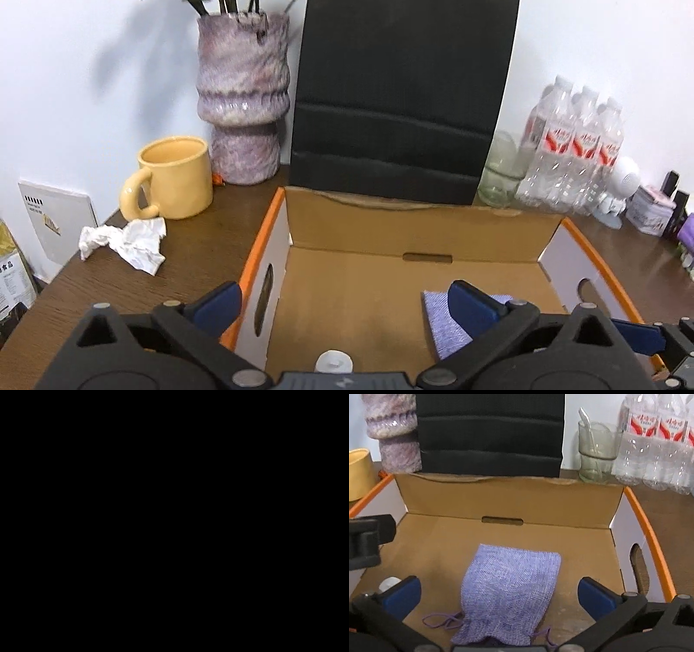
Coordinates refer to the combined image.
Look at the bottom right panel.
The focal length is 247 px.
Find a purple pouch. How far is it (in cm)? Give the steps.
Location: (510, 593)
Opposite edges: (460, 593), (549, 603)
Span in pixels = √((549 − 460)² + (603 − 593)²) = 90 px
Real span ≈ 8.6 cm
Distance = focal length × real span ÷ span in pixels = 247 × 8.6 ÷ 90 = 23.6 cm
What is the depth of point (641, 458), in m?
0.414
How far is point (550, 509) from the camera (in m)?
0.330
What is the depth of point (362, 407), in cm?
53.9
